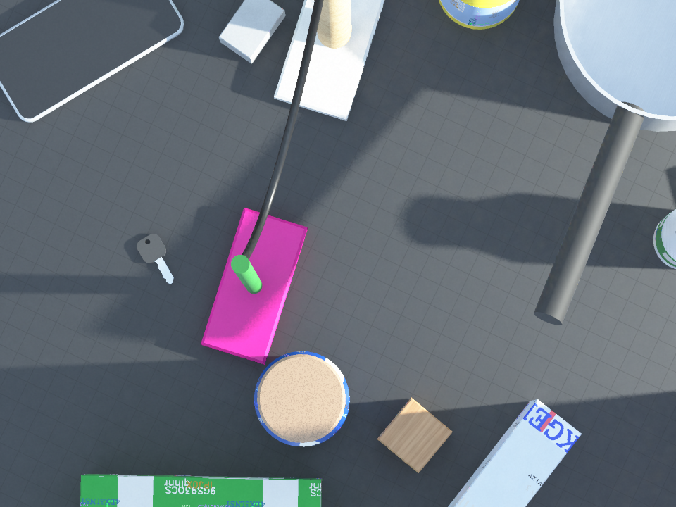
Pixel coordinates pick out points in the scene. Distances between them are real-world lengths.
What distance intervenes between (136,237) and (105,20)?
6.64 inches

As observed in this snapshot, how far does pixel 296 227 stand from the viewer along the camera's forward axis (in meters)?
2.100

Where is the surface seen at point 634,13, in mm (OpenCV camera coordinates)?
(227, -184, 2121)

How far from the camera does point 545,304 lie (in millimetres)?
1987

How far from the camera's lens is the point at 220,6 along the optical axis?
2127 millimetres

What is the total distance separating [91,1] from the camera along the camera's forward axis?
2.119 meters

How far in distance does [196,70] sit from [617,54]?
0.324m

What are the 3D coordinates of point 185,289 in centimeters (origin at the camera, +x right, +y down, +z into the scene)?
(-11.6, 2.8, 211.2)

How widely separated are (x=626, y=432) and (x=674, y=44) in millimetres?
299

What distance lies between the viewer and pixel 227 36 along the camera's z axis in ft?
6.876

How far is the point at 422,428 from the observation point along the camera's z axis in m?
2.064

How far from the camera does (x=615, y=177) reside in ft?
6.607

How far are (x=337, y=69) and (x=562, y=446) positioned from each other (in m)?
0.338

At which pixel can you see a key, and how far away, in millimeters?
(155,254), 2110 millimeters

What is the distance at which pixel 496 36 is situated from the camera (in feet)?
6.969
